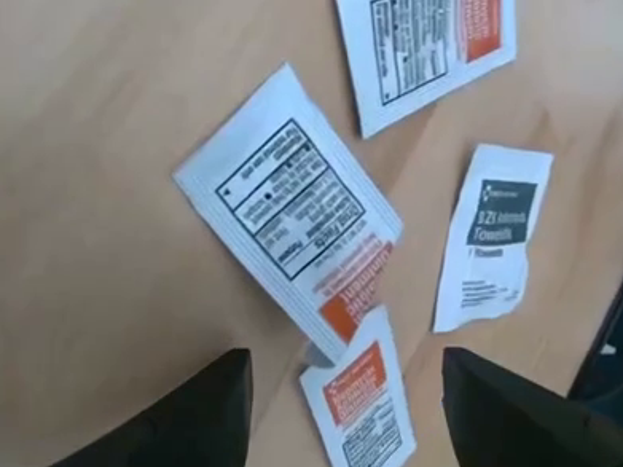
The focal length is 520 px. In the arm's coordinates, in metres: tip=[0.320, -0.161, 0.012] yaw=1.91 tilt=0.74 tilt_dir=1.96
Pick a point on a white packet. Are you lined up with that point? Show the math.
White packet: at (279, 190)
Where the gripper would land if lowered vertically: (295, 349)
Error right in the picture: about -0.007 m
Error up in the picture: about 0.037 m
Picture right, in the arm's axes = (cos(yaw), sin(yaw)) = (cos(1.91), sin(1.91)) = (-0.333, 0.943)
Picture up, in the arm's axes = (-sin(yaw), cos(yaw)) = (-0.943, -0.333)
Move = error right * picture right + error up * picture up = -0.007 * (-0.333, 0.943) + 0.037 * (-0.943, -0.333) = (-0.033, -0.019) m
Goal = tip + move = (0.320, -0.161) + (-0.033, -0.019) = (0.287, -0.180) m
Length of the move = sqrt((-0.033)^2 + (-0.019)^2) = 0.038 m
Lined up (within 0.02 m)? 0.038 >= 0.02, so no
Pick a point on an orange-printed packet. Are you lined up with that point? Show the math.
Orange-printed packet: at (354, 391)
Where the gripper would land if lowered vertically: (295, 349)
Error right in the picture: about 0.021 m
Error up in the picture: about -0.019 m
Picture right, in the arm's axes = (cos(yaw), sin(yaw)) = (cos(1.91), sin(1.91)) = (-0.333, 0.943)
Picture up, in the arm's axes = (-sin(yaw), cos(yaw)) = (-0.943, -0.333)
Move = error right * picture right + error up * picture up = 0.021 * (-0.333, 0.943) + (-0.019) * (-0.943, -0.333) = (0.011, 0.026) m
Goal = tip + move = (0.320, -0.161) + (0.011, 0.026) = (0.331, -0.135) m
Length of the move = sqrt(0.011^2 + 0.026^2) = 0.028 m
Lined up (within 0.02 m)? 0.028 >= 0.02, so no
